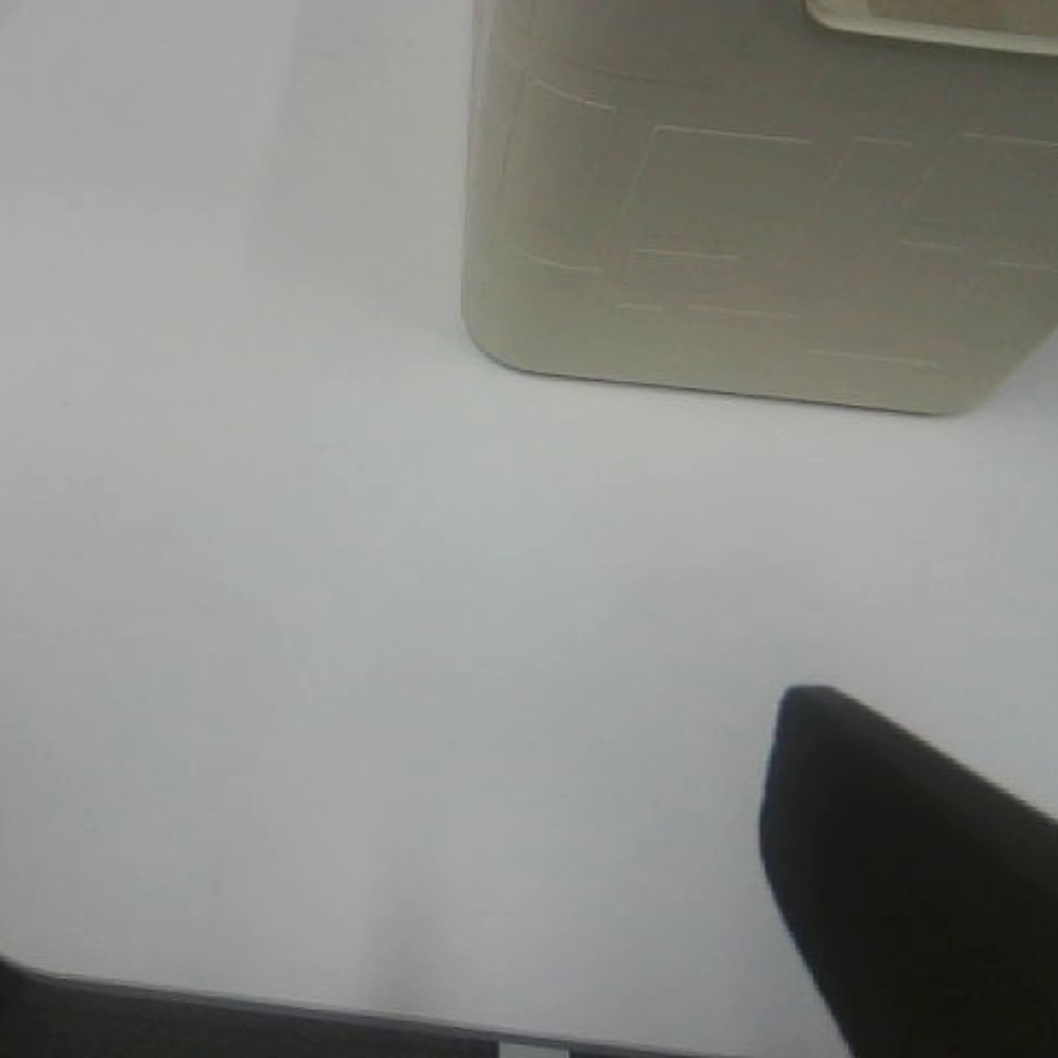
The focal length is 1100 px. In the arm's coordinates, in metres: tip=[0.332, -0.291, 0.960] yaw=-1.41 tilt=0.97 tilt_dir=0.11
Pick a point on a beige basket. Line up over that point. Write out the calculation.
Beige basket: at (735, 197)
Spot straight below the gripper: below the image
Offset right in the image ≈ 0.124 m
Offset up in the image ≈ 0.220 m
Image right, in the arm's axes = (cos(yaw), sin(yaw)) = (cos(-1.41), sin(-1.41)) = (0.160, -0.987)
Image up, in the arm's axes = (-sin(yaw), cos(yaw)) = (0.987, 0.160)
Move = offset right · image right + offset up · image up = 0.124 · (0.160, -0.987) + 0.220 · (0.987, 0.160) = (0.237, -0.087) m
New position = tip + move = (0.332, -0.291) + (0.237, -0.087) = (0.569, -0.378) m
Length of the move = √(0.237² + (-0.087)²) = 0.252 m
Lined up already (within 0.02 m)? 0.252 ≥ 0.02, so no
